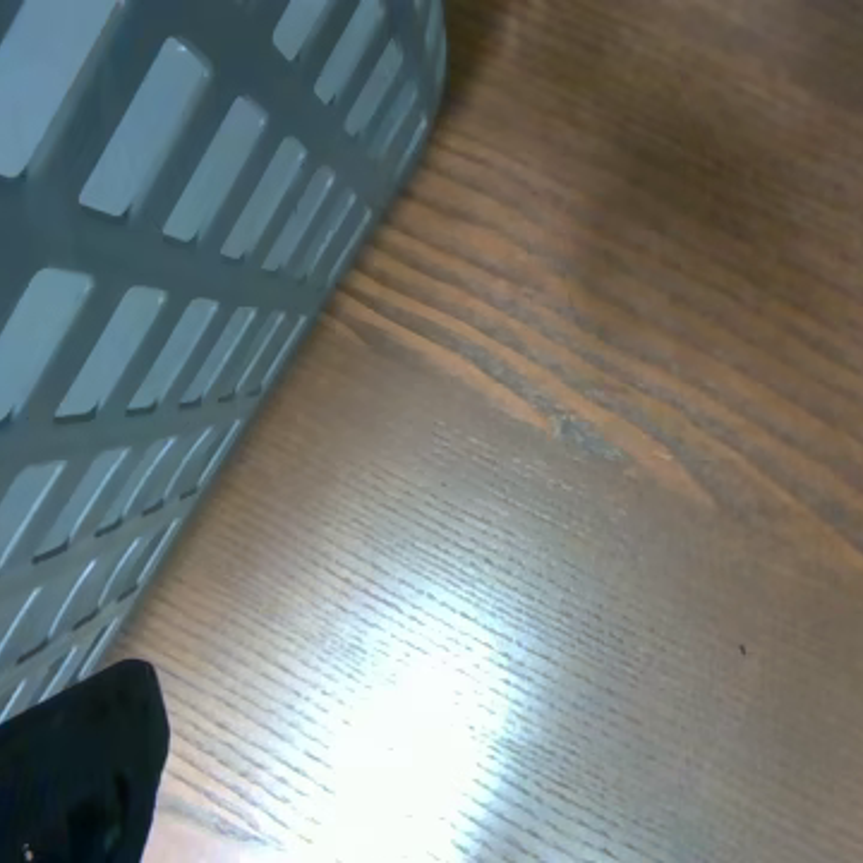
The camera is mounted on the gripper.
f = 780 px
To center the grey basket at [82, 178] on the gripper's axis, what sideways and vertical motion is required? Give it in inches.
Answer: Move 2.3 inches left and 2.3 inches up.
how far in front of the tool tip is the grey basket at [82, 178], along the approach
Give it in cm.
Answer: Looks like 3.6 centimeters.
